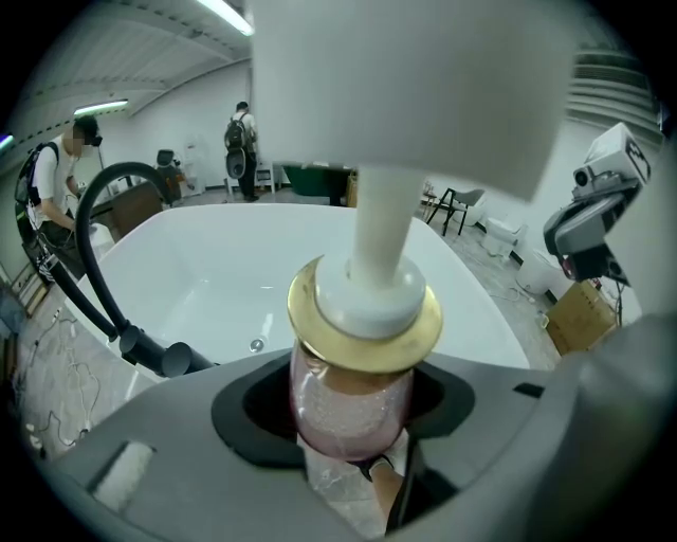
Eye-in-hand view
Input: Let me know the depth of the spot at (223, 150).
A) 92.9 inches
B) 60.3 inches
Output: A)
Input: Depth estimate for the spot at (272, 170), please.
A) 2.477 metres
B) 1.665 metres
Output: A)
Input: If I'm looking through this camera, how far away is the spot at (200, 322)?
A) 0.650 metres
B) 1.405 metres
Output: A)
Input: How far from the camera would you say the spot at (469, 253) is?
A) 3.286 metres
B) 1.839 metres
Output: B)
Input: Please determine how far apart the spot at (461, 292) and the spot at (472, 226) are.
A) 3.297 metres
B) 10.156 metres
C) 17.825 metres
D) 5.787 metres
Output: A)
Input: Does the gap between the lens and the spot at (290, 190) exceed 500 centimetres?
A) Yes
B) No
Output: B)
